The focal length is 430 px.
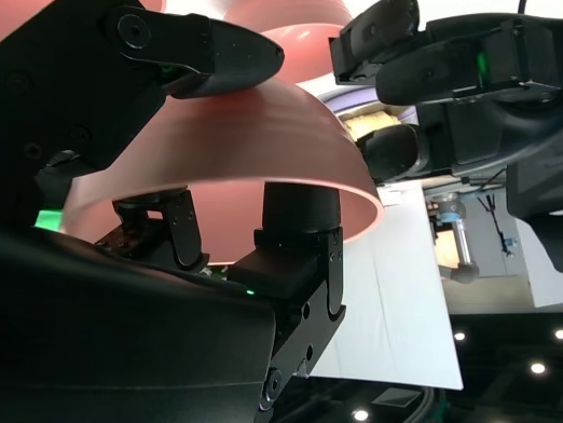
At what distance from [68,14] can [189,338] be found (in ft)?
0.21

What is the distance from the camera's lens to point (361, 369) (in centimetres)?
232.2

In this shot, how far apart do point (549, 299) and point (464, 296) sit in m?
2.00

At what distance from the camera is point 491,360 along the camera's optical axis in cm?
379.4

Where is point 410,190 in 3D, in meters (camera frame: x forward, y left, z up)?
(2.030, -0.617, 0.101)

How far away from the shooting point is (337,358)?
94.25 inches

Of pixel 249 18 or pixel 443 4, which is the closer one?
pixel 249 18

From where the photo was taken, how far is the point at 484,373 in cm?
360.5

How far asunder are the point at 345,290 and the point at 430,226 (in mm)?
575

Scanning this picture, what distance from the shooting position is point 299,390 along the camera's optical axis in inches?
166.01

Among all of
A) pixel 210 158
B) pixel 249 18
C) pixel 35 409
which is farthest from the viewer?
pixel 249 18

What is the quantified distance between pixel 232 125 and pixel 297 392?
445.9 centimetres

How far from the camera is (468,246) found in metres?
2.30

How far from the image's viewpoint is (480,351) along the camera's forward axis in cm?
404.6

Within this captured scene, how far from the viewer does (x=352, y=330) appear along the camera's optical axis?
231.5 cm

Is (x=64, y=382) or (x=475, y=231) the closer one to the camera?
(x=64, y=382)

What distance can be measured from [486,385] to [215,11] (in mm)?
3820

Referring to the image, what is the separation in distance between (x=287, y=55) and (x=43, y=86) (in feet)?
1.06

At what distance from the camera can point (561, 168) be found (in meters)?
1.01

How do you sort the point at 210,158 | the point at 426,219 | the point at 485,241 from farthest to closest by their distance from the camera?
the point at 485,241 → the point at 426,219 → the point at 210,158

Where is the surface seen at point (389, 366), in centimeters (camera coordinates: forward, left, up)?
(223.1, -56.4, -80.6)

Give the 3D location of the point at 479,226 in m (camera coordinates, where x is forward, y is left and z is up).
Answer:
(3.604, -1.688, -0.124)

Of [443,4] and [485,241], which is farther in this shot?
[485,241]
